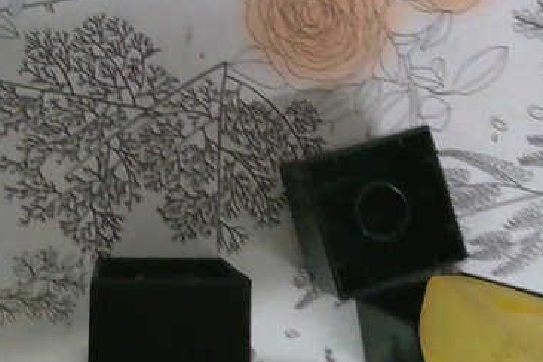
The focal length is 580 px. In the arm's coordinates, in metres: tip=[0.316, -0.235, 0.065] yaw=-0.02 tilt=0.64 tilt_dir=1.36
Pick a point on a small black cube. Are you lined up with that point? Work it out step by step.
Small black cube: pixel (371, 209)
Going straight down, the gripper lands at: (184, 294)
Error right in the image ≈ 0.043 m
Error up in the image ≈ 0.015 m
Image right, in the arm's axes = (cos(yaw), sin(yaw)) = (cos(-0.02), sin(-0.02)) = (1.000, -0.020)
Image up, in the arm's axes = (-sin(yaw), cos(yaw)) = (0.020, 1.000)
Move = error right × image right + error up × image up = 0.043 × (1.000, -0.020) + 0.015 × (0.020, 1.000) = (0.043, 0.014) m
Goal = tip + move = (0.316, -0.235) + (0.043, 0.014) = (0.359, -0.221) m
Length of the move = √(0.043² + 0.014²) = 0.045 m
Lined up (within 0.02 m)? 0.045 ≥ 0.02, so no
